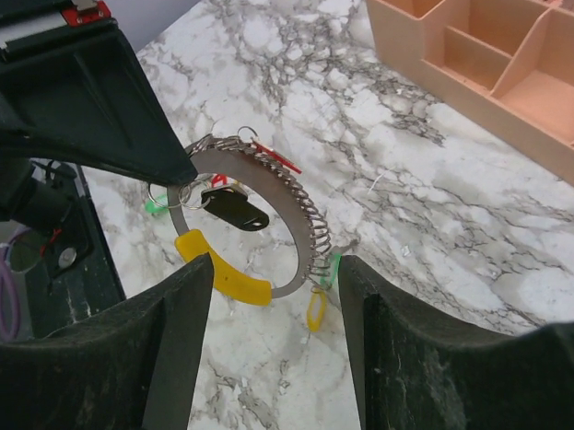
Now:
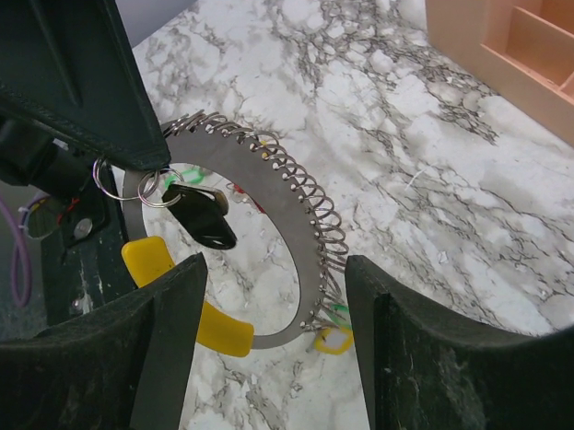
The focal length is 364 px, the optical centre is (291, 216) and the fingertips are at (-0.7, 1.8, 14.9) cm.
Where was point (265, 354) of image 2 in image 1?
[253, 356]
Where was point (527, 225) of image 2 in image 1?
[475, 215]
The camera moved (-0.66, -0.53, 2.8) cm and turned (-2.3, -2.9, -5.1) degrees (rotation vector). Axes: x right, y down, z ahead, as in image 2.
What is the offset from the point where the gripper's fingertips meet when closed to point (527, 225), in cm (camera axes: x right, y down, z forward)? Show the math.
In image 1: (475, 215)
Lens distortion: small
Corrected for the turn = (475, 215) rotated by (2.3, 2.9, 5.1) degrees = (499, 218)
Shift in x = 499 - 527 = -28 px
Pixels from centre = 499 - 291 = 208 px
Depth = (focal length * move right - pixels from centre * move ahead) / shift = (364 * (-0.66) - 208 * 2.8) / (-28) = (-240.24 - 582.4) / (-28) = -822.64 / (-28) = 29.4 cm
Right of the camera: about 19.3 cm
Down from the camera: about 0.7 cm
Offset = (right, down, depth) - fingertips = (19.3, 0.7, 29.4) - (-0.7, 1.8, 14.9) = (20.0, -1.1, 14.5) cm
Is that point where the fingertips would close? no
